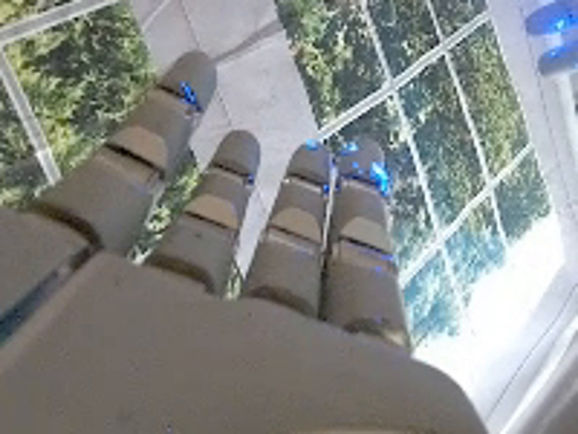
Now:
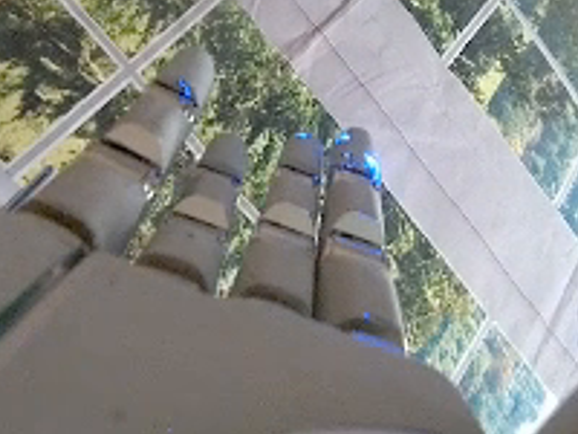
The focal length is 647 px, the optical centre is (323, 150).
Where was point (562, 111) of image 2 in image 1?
[414, 214]
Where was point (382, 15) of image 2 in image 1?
[274, 72]
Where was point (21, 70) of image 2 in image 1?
out of view
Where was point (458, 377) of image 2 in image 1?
out of view
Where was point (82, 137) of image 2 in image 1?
out of view
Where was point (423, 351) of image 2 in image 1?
hidden
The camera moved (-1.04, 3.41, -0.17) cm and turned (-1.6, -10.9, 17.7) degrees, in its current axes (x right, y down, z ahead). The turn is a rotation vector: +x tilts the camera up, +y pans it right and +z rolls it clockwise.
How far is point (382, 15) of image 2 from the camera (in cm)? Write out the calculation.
Match in image 1: (274, 72)
Lens distortion: small, but non-square pixels can throw off triangulation
Estimated depth ≈ 66.0 cm
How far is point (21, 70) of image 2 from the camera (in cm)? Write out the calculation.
Match in image 1: out of view, so can't triangulate
Estimated depth ≈ 47.3 cm
